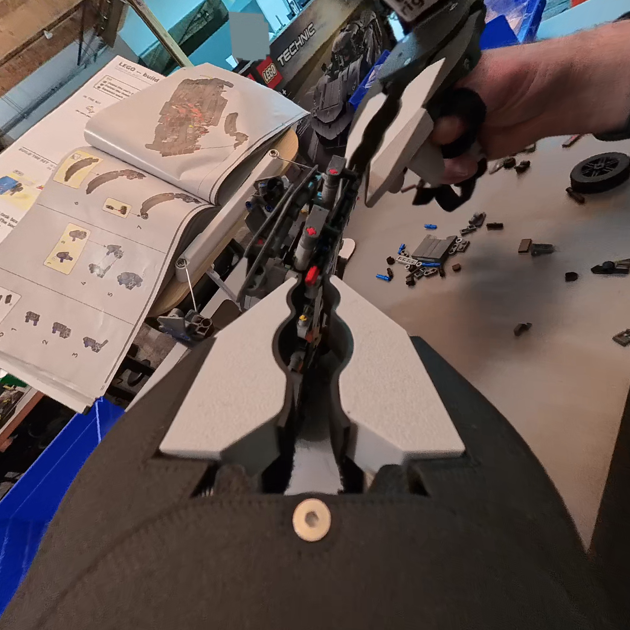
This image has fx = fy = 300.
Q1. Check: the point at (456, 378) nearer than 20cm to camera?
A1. yes

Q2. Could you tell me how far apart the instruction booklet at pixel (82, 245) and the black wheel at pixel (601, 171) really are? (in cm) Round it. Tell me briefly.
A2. It's about 54cm.

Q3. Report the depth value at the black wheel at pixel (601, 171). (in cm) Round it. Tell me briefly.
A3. Looks like 29cm.

